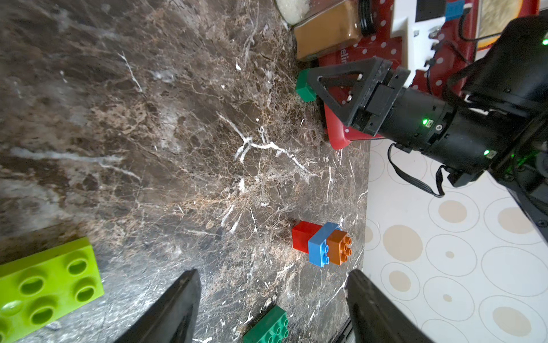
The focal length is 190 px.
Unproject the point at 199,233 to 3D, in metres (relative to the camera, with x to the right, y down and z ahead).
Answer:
(-0.069, 0.056, 0.185)

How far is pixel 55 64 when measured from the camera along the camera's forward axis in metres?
0.112

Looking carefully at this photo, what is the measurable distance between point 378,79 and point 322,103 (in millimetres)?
171

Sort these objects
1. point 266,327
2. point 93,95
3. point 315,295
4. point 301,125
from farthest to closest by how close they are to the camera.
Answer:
point 315,295 > point 301,125 > point 266,327 > point 93,95

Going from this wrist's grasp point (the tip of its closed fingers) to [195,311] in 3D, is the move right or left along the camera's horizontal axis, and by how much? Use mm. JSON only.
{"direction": "left", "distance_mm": 36}

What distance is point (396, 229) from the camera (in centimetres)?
62.0

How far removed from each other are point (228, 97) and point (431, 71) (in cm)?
25.5

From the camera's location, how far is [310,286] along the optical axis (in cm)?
35.8

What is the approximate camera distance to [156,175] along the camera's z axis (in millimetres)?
154

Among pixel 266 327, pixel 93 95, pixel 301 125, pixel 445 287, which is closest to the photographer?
pixel 93 95

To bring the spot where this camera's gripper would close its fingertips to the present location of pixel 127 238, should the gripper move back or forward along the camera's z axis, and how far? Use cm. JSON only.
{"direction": "forward", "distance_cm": 4.7}

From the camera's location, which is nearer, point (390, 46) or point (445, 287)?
point (390, 46)

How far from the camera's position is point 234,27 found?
205mm

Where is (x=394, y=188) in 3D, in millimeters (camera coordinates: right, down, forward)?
(405, 53, 628)

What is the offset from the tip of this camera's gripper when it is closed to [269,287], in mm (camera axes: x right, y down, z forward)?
(-3, 101, 172)

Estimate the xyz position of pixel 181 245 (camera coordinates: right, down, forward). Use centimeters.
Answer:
(-8.1, 6.3, 17.2)

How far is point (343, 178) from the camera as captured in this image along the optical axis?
0.457 m

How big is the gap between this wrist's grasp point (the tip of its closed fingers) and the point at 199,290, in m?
0.038

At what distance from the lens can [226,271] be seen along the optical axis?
21.1 centimetres

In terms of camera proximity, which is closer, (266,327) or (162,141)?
(162,141)

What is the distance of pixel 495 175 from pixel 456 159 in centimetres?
3.2

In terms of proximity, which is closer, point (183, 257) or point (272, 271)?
point (183, 257)

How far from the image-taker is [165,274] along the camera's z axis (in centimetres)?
16.3

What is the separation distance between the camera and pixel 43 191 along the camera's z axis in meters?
0.110

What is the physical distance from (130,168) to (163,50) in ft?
0.299

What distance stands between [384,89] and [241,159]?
163mm

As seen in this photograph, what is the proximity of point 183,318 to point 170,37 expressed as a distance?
0.185 metres
